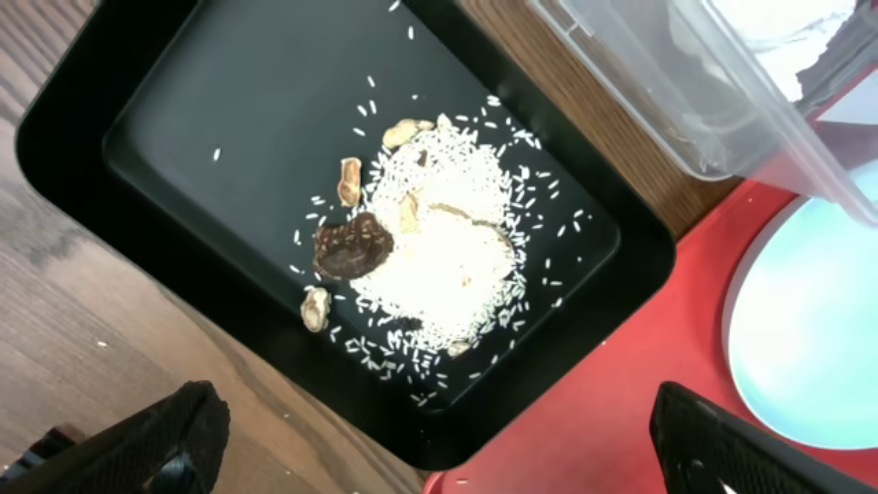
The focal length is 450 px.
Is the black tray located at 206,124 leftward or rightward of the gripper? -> left
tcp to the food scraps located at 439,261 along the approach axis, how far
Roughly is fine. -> 15 centimeters
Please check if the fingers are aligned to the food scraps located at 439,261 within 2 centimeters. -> no
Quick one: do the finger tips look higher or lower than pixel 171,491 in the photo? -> higher
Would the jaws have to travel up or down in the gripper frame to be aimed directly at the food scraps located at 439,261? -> down
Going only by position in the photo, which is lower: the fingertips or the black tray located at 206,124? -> the fingertips
